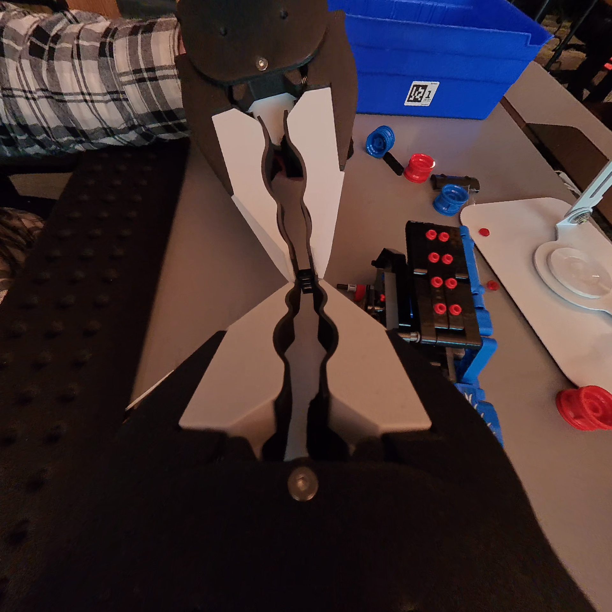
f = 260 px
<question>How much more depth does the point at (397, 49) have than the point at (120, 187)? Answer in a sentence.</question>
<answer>The depth gap between the point at (120, 187) and the farther point at (397, 49) is 7.6 cm.</answer>
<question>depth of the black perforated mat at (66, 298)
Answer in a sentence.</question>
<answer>The distance from the camera to the black perforated mat at (66, 298) is 18.8 cm.</answer>
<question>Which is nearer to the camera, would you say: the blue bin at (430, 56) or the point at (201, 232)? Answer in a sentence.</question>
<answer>Between the blue bin at (430, 56) and the point at (201, 232), the one more in the foreground is the point at (201, 232).</answer>
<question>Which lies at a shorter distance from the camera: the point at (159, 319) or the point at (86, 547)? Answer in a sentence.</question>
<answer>The point at (159, 319) and the point at (86, 547) differ in depth, and the closer of them is the point at (86, 547).</answer>
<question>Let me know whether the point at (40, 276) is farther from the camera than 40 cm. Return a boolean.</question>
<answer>false</answer>
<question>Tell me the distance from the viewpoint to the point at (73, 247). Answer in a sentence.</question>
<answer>From the lens, the point at (73, 247) is about 20.8 cm away.</answer>
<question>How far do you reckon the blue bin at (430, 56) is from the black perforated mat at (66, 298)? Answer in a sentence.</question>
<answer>distance from the blue bin at (430, 56) to the black perforated mat at (66, 298) is roughly 48.2 cm</answer>
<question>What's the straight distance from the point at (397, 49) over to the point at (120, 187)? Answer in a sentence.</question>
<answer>The Euclidean distance from the point at (397, 49) to the point at (120, 187) measures 36.5 cm.</answer>
